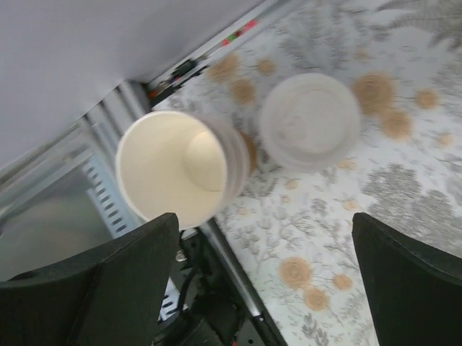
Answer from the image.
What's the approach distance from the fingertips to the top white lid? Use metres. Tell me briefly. Around 0.153 m forward.
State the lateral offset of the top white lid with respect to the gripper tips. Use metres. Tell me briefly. It's 0.040 m right.
